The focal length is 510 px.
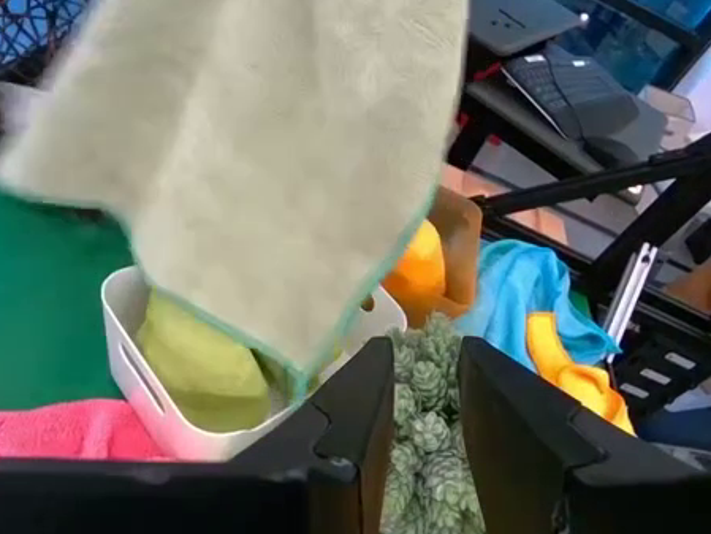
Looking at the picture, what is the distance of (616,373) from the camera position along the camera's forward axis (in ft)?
2.46

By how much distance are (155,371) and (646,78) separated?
384.0 cm

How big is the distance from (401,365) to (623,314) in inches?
16.61

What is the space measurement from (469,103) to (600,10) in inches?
117.17

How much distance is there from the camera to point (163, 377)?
1.065 ft

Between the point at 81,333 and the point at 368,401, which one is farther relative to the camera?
the point at 81,333

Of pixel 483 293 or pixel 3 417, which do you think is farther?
pixel 483 293

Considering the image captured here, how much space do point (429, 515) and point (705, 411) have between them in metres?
1.09

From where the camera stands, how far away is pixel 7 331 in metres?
0.36

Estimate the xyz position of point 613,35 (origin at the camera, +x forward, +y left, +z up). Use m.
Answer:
(3.256, -1.661, 1.487)

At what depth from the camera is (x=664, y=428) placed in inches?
40.63

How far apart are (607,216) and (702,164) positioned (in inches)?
9.29

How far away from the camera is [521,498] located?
0.07 meters

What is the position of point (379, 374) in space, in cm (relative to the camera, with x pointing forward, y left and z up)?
(8.5, -0.4, -1.8)

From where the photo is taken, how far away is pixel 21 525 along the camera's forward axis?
0.04 meters

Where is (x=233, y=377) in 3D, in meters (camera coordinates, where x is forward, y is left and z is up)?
(0.315, 0.075, -0.068)

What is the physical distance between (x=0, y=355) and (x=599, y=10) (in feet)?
12.36

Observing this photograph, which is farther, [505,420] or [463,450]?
[463,450]

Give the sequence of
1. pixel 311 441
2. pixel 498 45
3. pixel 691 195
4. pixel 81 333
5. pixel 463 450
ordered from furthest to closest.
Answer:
pixel 498 45 > pixel 691 195 > pixel 81 333 > pixel 463 450 > pixel 311 441

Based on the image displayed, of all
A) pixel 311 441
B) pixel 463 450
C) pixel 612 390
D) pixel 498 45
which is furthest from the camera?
pixel 498 45

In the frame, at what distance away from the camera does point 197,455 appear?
11.77 inches

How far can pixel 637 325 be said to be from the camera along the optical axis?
0.72m

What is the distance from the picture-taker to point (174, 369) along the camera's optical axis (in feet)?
1.05
